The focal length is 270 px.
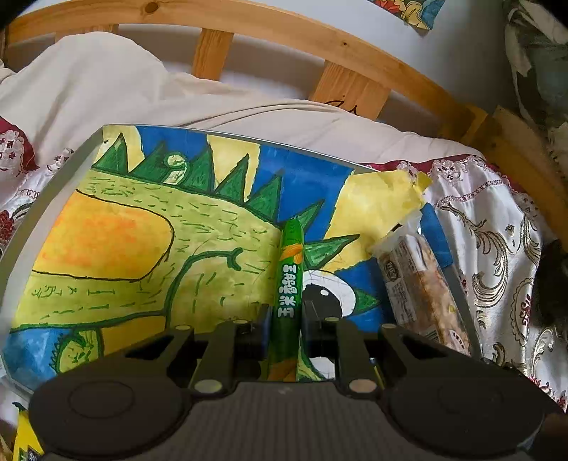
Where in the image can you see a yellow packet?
(25, 436)

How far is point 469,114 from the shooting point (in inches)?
14.93

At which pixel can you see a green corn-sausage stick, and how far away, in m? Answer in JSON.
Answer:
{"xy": [289, 277], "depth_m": 0.163}

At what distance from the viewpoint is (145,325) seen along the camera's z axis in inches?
5.65

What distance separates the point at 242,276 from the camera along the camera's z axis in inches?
7.30

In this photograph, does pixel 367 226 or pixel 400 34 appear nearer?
pixel 367 226

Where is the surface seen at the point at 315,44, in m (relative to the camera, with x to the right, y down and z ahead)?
(0.042, -0.287, 0.291)

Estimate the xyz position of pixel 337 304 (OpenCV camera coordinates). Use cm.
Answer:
(3.8, 4.3, 18.9)

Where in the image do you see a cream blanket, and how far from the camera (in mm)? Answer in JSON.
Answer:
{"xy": [106, 82], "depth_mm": 213}

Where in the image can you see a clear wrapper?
[419, 287]

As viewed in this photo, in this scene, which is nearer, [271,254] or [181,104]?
[271,254]

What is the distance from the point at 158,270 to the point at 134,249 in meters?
0.027

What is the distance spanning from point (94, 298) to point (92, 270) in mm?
23

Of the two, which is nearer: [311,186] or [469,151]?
[311,186]

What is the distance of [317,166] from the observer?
10.15 inches

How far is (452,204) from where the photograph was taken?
27.8 cm

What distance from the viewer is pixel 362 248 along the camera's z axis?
233 mm

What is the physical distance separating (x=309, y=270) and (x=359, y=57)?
33.2 cm

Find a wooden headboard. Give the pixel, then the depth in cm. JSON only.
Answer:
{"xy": [248, 21], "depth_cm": 25.6}

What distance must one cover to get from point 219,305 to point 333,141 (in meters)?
0.231

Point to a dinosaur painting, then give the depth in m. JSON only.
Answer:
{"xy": [141, 227], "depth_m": 0.186}

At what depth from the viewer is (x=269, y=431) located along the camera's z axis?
4.5 centimetres

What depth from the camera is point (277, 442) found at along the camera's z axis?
0.137ft
